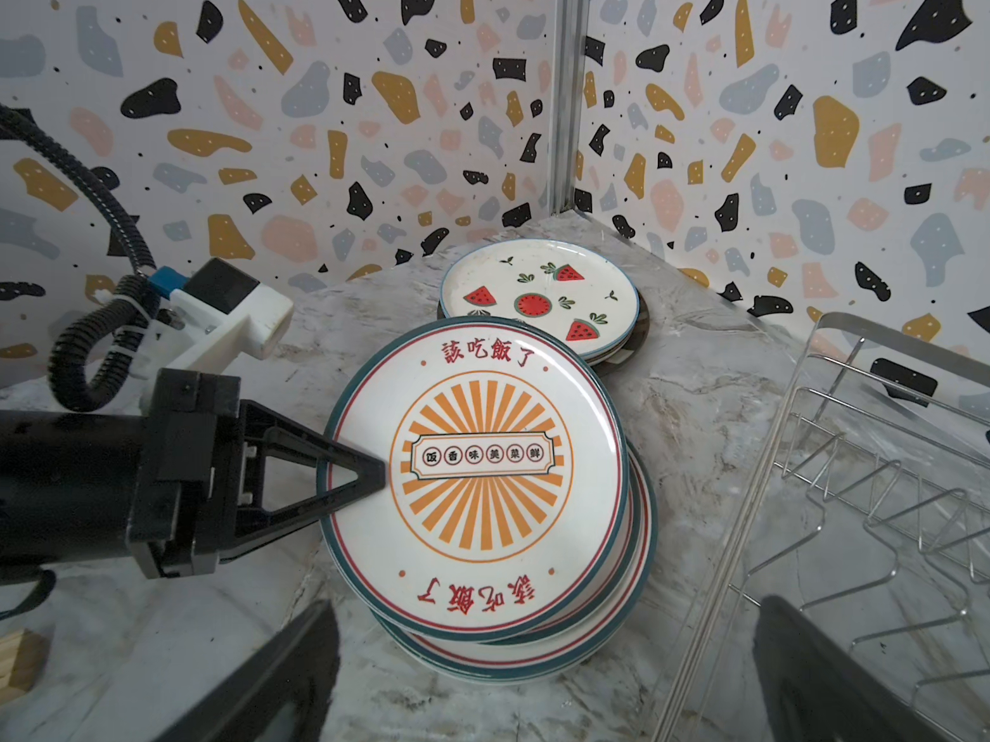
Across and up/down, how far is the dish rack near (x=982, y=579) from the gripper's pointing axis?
31.1 centimetres to the right, 16.8 centimetres down
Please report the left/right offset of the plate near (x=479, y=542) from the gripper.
3.7 centimetres to the left
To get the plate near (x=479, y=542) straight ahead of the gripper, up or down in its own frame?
down
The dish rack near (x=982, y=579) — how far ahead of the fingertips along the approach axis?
approx. 14.4 centimetres
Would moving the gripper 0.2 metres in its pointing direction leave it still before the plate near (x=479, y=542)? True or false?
false
